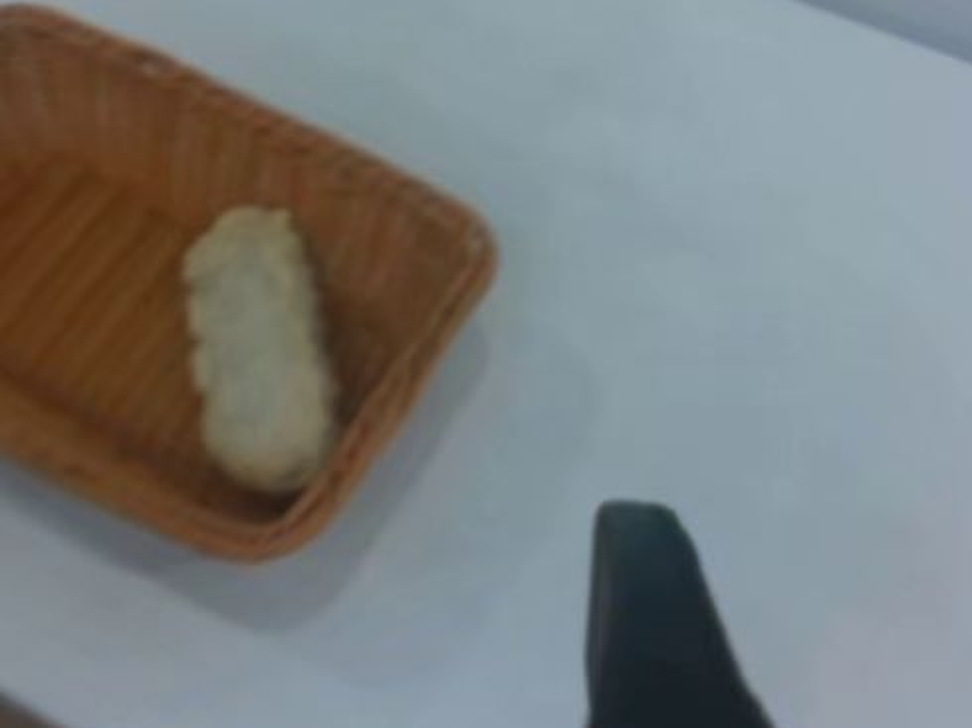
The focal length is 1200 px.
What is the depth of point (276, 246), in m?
0.571
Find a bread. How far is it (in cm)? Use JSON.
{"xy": [258, 360], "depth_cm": 53.9}
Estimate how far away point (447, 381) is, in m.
0.603
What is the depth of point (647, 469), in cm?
58.4
